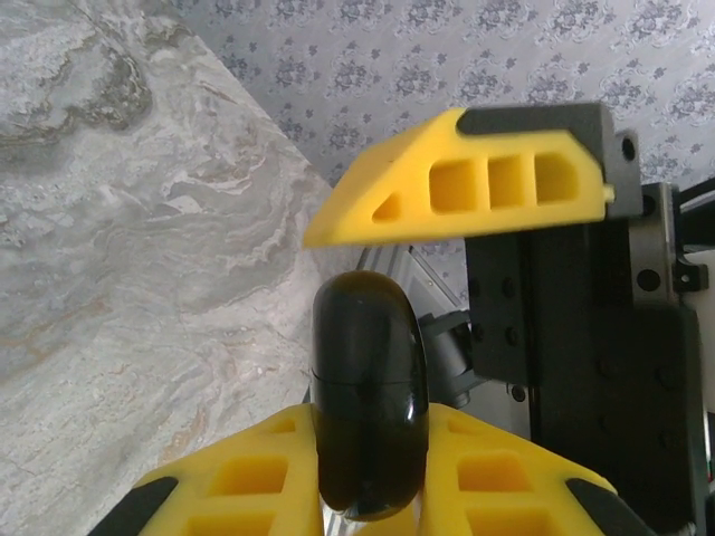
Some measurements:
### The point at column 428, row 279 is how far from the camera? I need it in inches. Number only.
28.8

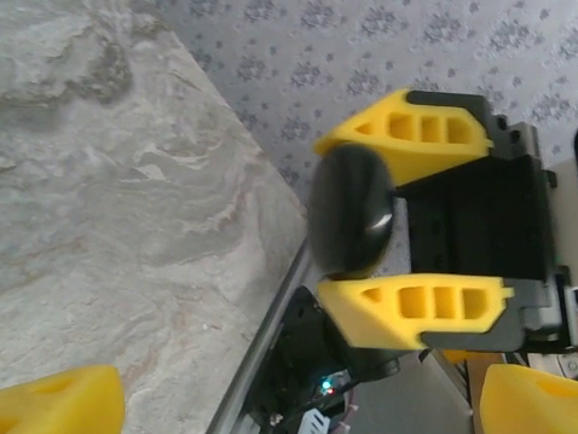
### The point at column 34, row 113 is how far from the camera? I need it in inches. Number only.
16.5

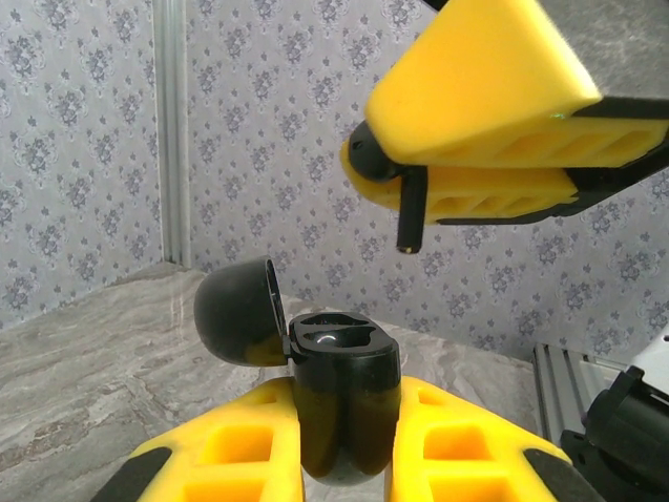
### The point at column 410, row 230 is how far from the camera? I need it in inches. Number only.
3.6

